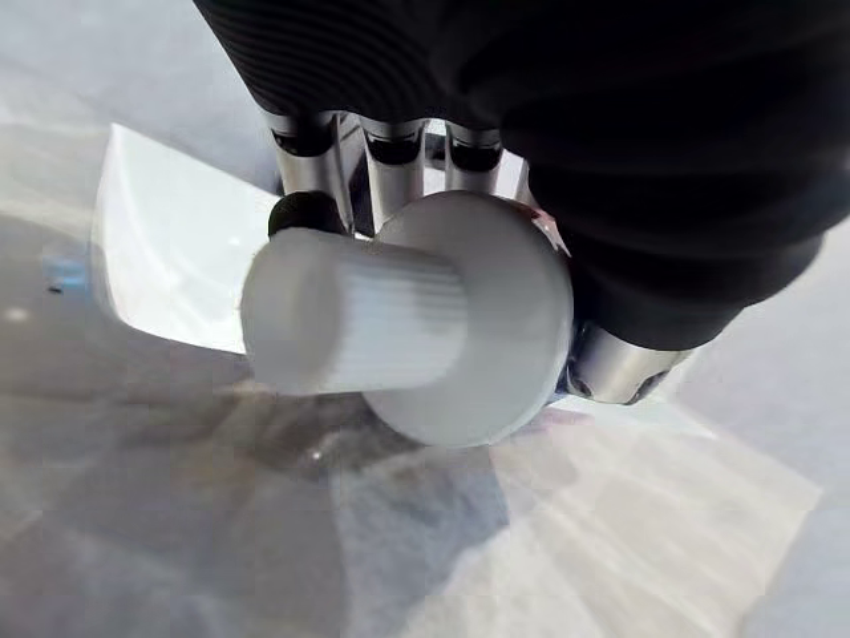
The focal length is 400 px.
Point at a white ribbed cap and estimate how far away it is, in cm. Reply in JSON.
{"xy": [357, 334], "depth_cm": 6.0}
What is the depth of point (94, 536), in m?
0.081
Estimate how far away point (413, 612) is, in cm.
13.4
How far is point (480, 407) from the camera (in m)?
0.079
